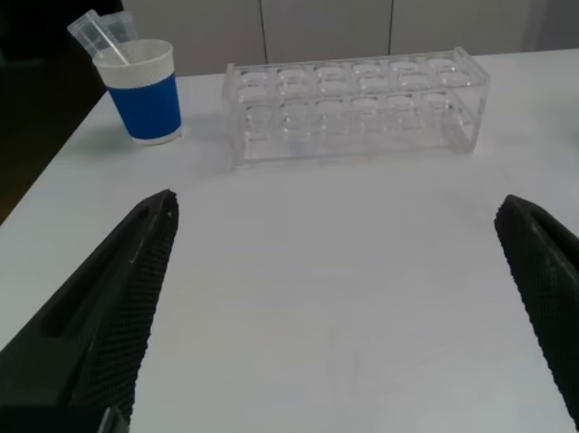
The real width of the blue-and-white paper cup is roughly 6 centimeters.
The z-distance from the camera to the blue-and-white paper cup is 40 centimeters.
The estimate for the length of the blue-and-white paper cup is 10 centimeters.
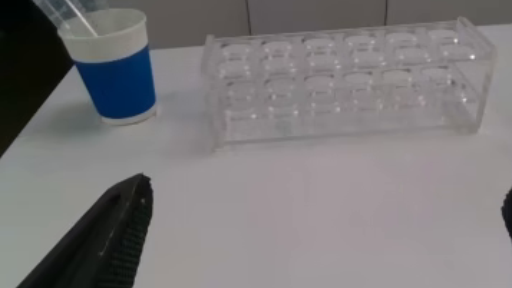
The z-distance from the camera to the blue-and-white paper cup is 40 centimeters.
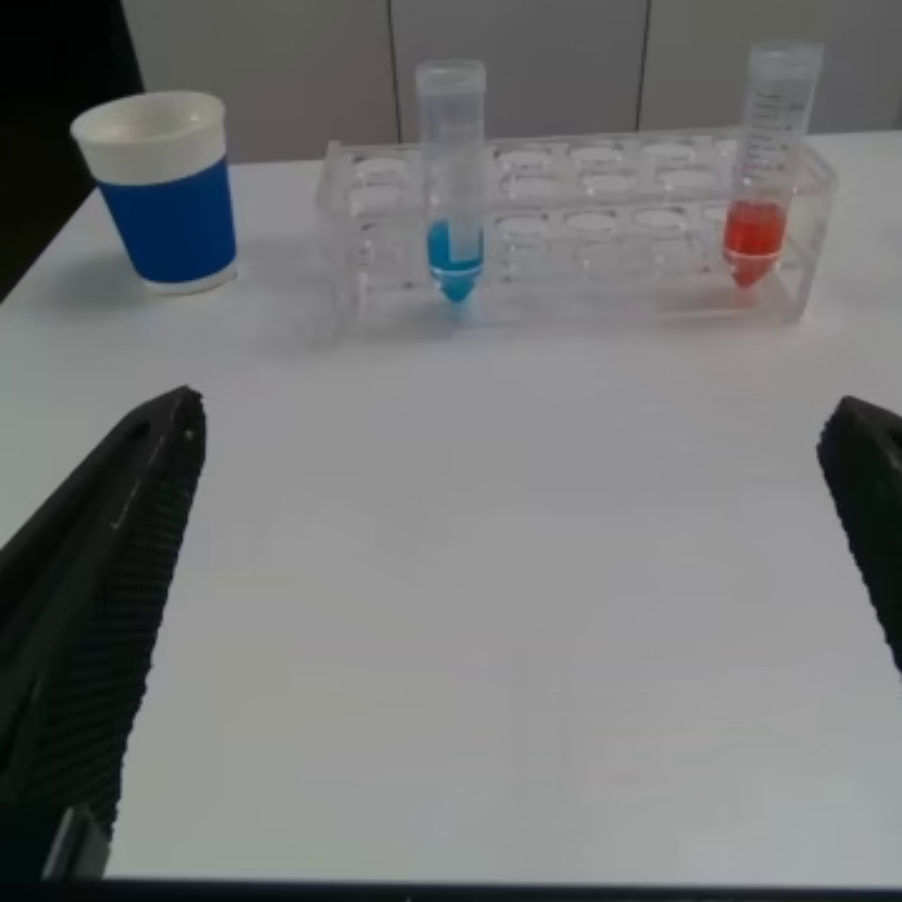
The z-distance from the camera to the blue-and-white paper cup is 43 centimeters.
